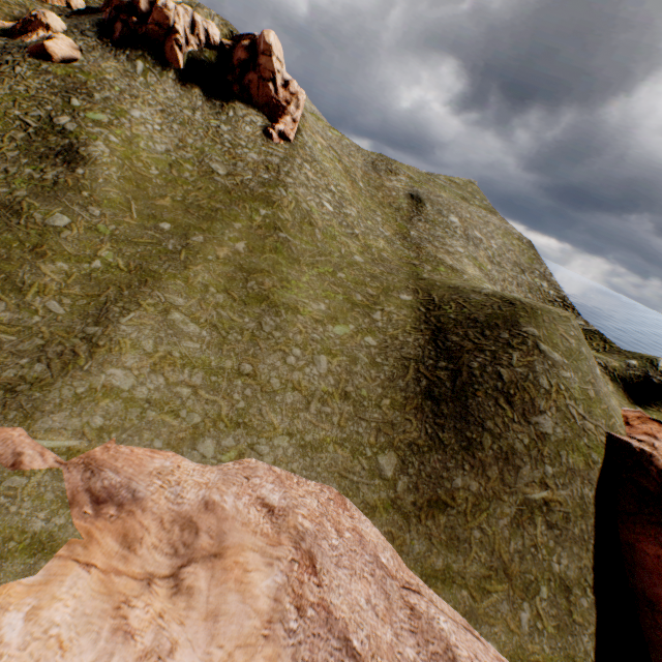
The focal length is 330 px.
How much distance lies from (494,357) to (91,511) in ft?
80.0

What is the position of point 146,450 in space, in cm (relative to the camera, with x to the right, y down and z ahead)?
(-865, 560, 1552)

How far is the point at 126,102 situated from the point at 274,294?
26.5 meters

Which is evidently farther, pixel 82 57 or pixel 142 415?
pixel 82 57

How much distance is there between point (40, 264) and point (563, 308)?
59.4 meters

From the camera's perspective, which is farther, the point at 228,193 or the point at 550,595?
the point at 228,193

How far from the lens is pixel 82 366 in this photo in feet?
55.1

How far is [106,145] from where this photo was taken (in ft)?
91.2

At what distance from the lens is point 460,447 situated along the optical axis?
66.7 ft

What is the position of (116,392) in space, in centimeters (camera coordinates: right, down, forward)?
(-1067, 306, 1645)

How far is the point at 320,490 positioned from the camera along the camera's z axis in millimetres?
17406

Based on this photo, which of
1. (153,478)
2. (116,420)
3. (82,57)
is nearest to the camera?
(153,478)

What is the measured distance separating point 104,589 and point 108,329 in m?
12.3

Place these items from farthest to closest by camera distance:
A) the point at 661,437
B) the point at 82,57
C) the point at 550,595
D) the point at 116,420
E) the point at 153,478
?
the point at 82,57, the point at 661,437, the point at 550,595, the point at 116,420, the point at 153,478

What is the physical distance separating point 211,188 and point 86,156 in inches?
374

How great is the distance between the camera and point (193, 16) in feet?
126

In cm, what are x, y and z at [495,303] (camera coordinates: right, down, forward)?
(1374, -228, 2756)

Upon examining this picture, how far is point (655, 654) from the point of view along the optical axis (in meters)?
18.0

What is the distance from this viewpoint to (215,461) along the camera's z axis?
54.3ft

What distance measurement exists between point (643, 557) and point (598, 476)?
444 centimetres

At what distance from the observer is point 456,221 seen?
2000 inches

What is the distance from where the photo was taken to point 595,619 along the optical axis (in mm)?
17938

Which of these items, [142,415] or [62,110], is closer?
[142,415]
